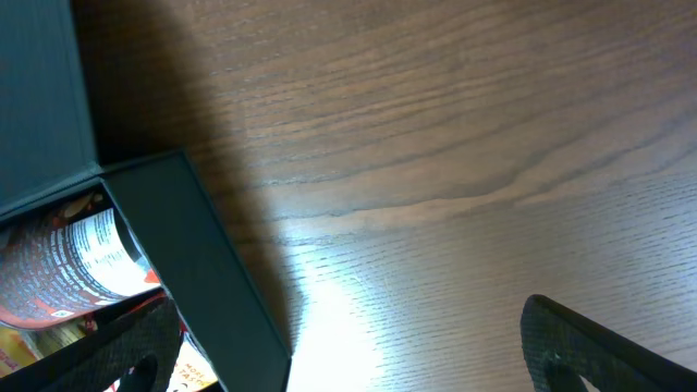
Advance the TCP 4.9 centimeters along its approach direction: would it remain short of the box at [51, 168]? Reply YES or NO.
YES
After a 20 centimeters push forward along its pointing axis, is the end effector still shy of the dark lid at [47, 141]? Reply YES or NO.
NO
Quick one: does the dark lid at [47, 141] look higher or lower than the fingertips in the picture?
higher
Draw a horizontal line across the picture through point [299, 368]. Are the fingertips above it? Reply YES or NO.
YES
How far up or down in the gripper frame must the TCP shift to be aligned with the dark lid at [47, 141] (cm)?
2.6 centimeters up
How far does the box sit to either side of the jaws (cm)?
13.6 centimeters to the left
